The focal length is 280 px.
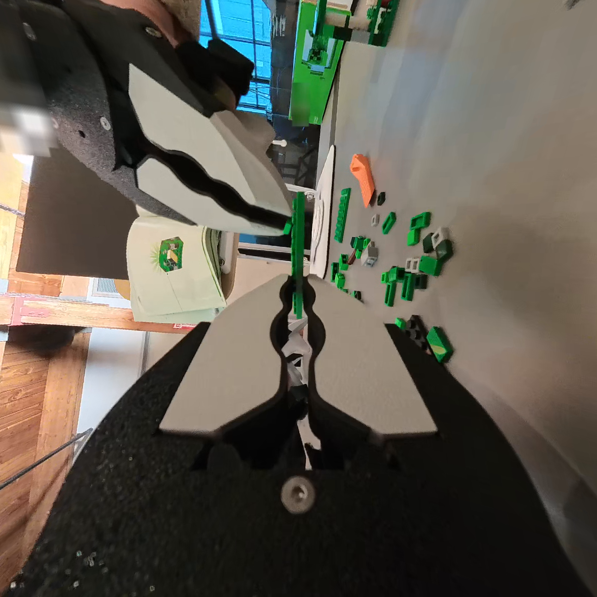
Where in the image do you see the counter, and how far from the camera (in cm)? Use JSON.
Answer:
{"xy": [506, 141], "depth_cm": 10.7}

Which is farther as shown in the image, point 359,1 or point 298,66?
point 298,66

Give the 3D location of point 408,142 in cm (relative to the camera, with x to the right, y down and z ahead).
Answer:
(7.3, -10.4, 18.9)

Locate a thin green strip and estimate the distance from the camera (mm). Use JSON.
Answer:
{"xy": [299, 244], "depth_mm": 113}

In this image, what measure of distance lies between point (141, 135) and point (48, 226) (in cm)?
56.7

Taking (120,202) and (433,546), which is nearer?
(433,546)

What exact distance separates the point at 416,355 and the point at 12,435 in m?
4.54

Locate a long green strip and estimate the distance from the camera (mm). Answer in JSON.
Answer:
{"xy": [341, 214], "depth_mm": 351}

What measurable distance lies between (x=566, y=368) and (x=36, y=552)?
4.83 inches

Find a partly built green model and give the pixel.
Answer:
(341, 6)

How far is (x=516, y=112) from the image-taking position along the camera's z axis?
10.4cm

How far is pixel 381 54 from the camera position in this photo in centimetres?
26.5

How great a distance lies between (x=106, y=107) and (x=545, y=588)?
207 mm

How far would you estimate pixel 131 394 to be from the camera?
71 millimetres

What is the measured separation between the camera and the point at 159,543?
4.4 cm

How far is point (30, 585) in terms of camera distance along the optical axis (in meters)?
0.04

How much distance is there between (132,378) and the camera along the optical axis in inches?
144.25

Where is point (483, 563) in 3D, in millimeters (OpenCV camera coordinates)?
(27, 39, 43)

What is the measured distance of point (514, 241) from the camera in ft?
0.33

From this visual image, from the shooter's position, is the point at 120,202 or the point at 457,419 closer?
the point at 457,419

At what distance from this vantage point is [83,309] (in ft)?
8.06
